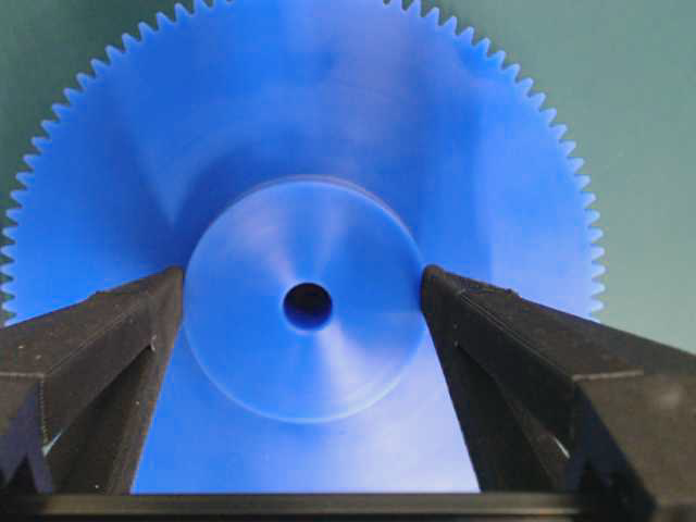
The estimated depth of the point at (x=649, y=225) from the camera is 7.5 in.
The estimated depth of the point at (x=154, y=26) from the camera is 6.7 in.
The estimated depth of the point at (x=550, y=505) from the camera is 3.6 in.
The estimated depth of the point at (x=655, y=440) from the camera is 3.4 in.
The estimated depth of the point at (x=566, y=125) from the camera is 7.2 in.
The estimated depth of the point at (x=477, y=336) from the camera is 4.9 in.
